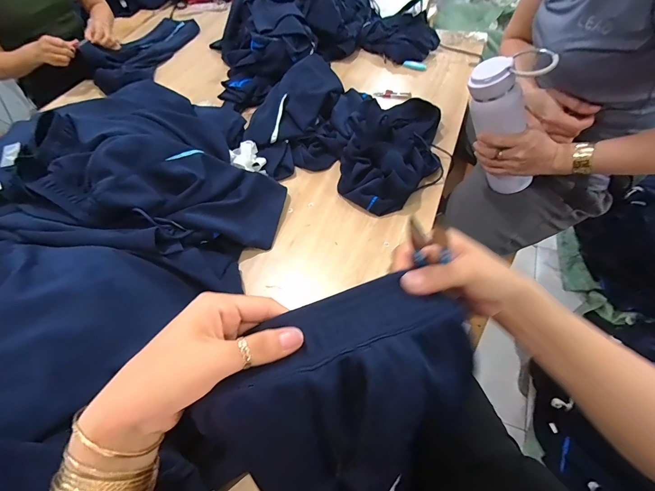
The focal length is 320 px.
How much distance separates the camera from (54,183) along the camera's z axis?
0.514 m

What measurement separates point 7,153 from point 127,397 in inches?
25.98

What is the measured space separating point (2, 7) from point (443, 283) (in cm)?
146.0

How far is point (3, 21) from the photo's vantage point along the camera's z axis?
973 millimetres

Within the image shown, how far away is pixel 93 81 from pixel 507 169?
1.206 meters

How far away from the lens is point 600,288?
128.6 cm

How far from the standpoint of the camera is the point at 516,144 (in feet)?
1.782

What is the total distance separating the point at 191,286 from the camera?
46.9cm

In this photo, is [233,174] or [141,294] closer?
[141,294]

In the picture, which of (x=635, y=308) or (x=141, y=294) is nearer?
(x=141, y=294)

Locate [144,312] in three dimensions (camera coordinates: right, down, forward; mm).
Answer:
(-223, 81, 391)

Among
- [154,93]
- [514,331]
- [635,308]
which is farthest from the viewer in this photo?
[635,308]

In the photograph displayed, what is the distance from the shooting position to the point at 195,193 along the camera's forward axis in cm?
58.1

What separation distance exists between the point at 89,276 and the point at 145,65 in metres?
0.943

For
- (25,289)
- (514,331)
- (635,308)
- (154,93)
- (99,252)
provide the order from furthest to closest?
(635,308) > (154,93) > (99,252) > (25,289) > (514,331)

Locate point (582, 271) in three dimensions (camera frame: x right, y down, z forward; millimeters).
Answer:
(1075, 109, 1358)

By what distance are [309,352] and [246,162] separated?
57.9 cm

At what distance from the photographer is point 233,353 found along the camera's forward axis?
194mm

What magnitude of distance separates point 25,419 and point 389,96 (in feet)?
3.043

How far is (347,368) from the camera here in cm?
20.8

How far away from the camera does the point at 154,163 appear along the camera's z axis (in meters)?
0.544

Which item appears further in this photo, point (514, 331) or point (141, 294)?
point (141, 294)

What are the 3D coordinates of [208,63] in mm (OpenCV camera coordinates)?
(-412, -628, 1113)
